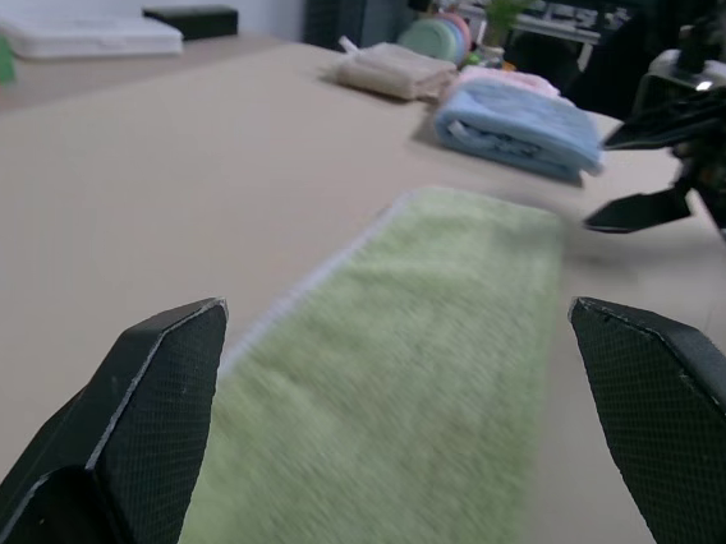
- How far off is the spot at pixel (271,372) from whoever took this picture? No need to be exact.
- Somewhere near 0.20 m.
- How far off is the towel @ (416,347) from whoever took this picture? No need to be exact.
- Somewhere near 0.23 m.
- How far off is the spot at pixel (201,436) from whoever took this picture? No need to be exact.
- Somewhere near 0.09 m.
